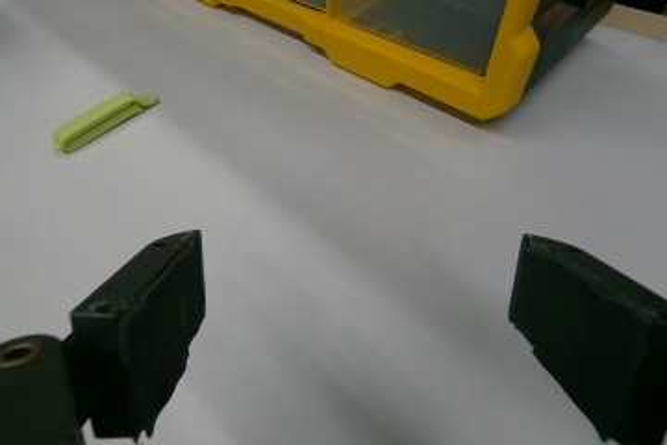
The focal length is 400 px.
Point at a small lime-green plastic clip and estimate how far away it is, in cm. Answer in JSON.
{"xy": [121, 106], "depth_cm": 25.1}
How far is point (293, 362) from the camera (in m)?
0.158
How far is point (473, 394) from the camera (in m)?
0.146
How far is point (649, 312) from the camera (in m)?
0.064
